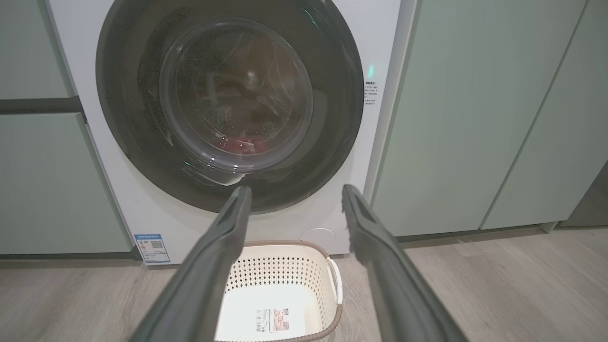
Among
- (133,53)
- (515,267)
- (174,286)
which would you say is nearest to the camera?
(174,286)

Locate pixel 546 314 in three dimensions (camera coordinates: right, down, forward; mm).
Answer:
(677, 421, 594)

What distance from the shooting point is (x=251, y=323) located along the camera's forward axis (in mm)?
552

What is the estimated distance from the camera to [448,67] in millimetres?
488

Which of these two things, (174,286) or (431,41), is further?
(431,41)

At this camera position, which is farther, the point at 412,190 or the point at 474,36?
the point at 412,190

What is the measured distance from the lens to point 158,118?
459 mm

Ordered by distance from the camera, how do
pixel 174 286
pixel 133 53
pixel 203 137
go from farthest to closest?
pixel 203 137
pixel 133 53
pixel 174 286

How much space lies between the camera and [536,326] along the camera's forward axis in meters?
0.565

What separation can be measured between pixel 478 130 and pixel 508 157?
164mm

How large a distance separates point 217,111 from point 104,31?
22.0 cm

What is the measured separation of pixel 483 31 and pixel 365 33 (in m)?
0.263

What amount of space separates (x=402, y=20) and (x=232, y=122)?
15.64 inches

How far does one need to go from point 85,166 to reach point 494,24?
0.921 m

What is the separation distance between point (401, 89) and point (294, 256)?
47.9 centimetres

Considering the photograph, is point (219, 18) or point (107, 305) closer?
point (219, 18)

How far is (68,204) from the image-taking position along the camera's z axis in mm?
531

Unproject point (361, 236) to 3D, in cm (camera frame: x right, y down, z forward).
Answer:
(2.1, 2.6, 8.1)

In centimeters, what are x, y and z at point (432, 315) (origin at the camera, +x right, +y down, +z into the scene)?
(3.0, 3.5, 5.2)

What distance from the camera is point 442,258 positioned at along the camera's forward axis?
767 mm

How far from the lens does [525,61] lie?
509 millimetres

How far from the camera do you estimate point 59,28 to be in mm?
361

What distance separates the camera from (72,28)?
0.364 metres
